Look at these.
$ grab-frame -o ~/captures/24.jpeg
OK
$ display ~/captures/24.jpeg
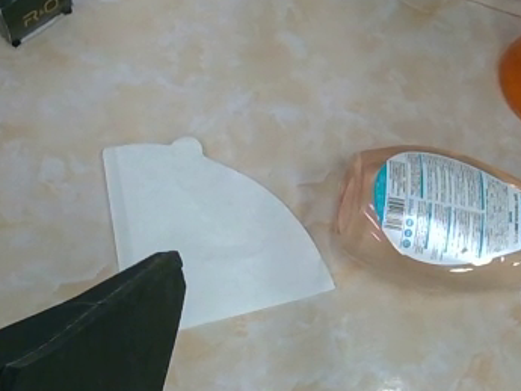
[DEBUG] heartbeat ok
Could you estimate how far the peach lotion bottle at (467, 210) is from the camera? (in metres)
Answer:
0.333m.
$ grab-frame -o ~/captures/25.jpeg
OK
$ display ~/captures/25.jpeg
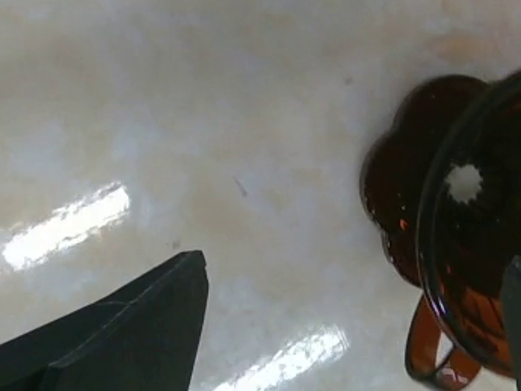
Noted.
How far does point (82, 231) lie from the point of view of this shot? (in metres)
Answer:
0.237m.
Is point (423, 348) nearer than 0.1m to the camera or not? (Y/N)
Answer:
N.
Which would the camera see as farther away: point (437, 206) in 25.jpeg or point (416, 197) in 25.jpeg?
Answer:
Point (416, 197) in 25.jpeg.
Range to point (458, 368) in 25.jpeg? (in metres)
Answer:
0.184m.
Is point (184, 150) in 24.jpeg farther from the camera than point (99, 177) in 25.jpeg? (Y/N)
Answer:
Y.
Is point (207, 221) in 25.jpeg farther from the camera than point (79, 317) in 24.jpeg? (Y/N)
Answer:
Y.
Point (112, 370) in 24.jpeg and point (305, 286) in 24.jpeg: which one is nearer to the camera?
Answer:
Point (112, 370) in 24.jpeg.
